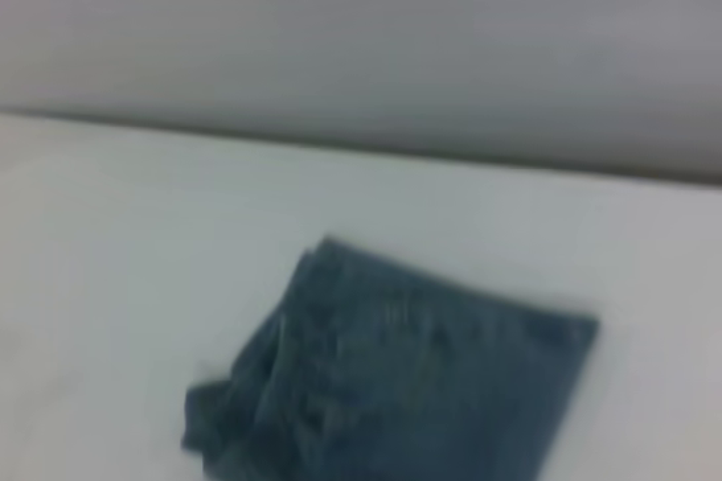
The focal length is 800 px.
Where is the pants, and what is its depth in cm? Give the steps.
Location: (403, 408)
Edge pixels: (241, 351), (537, 476)
Size in pixels = √((537 - 241)² + (476 - 351)²) = 321 px
Actual size ≈ 26.3 cm
Distance = focal length · actual size / size in pixels = 800 · 26.3 / 321 = 65.5 cm
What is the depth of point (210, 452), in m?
0.674
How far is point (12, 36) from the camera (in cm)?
77.2
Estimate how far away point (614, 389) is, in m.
0.559
